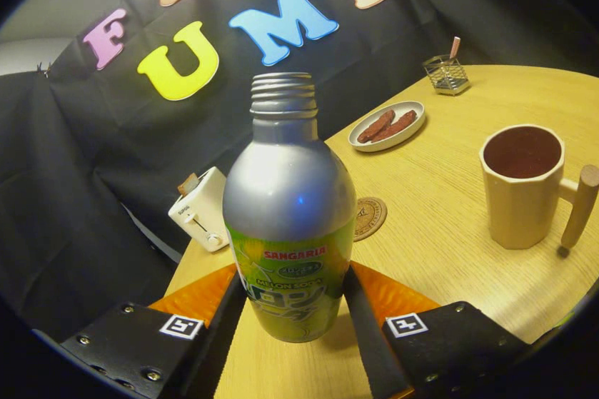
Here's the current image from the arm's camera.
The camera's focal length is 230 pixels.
further back: the table at (460, 278) or the bottle at (289, 208) = table
width of the bottle at (289, 208) (m) = 0.05
est. distance the toaster at (201, 210) to the table at (460, 278) (m) = 0.44
depth to the coaster at (370, 218) (m) = 0.31
viewer distance to the toaster at (201, 210) (m) = 0.43
3D dist the coaster at (370, 218) to the bottle at (289, 208) (m) = 0.26
